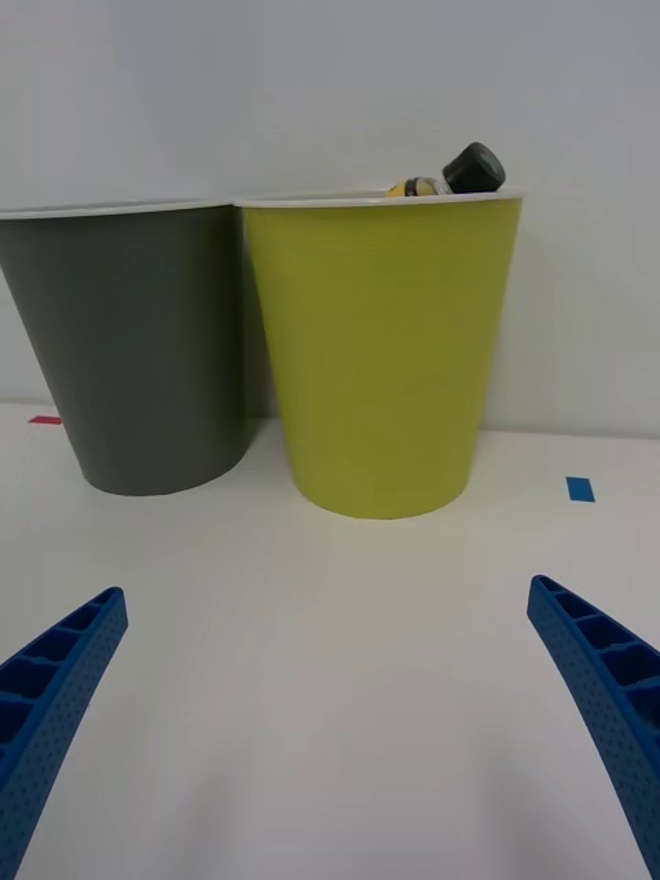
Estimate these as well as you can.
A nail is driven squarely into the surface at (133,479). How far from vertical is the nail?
85 degrees
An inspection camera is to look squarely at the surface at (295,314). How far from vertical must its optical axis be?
83 degrees
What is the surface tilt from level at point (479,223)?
82 degrees
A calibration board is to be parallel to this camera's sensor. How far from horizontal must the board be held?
63 degrees
